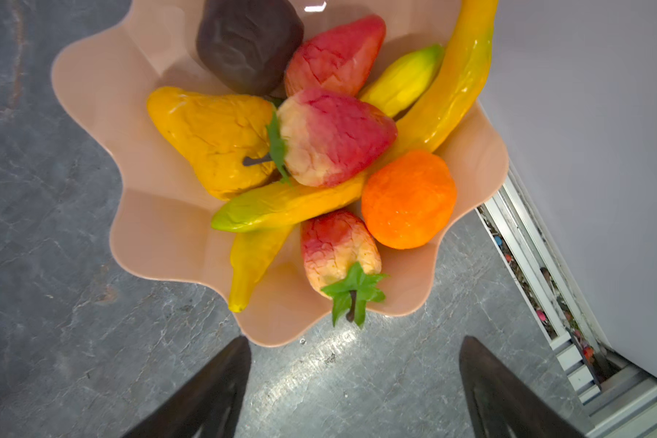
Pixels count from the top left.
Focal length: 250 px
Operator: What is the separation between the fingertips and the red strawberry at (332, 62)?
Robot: 144 mm.
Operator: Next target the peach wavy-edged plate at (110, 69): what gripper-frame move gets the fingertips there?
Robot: Left 139 mm, then up 92 mm, then forward 102 mm.
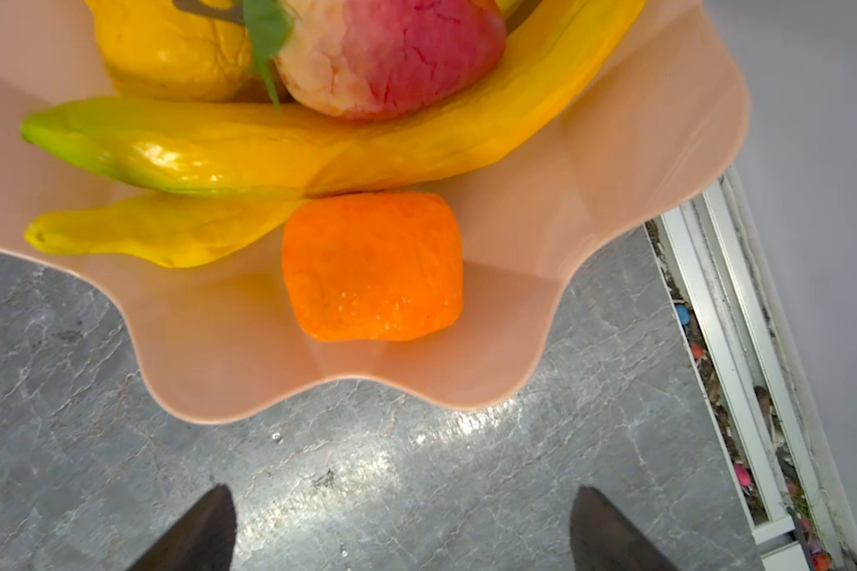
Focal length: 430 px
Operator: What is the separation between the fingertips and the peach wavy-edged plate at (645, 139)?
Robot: 126 mm.
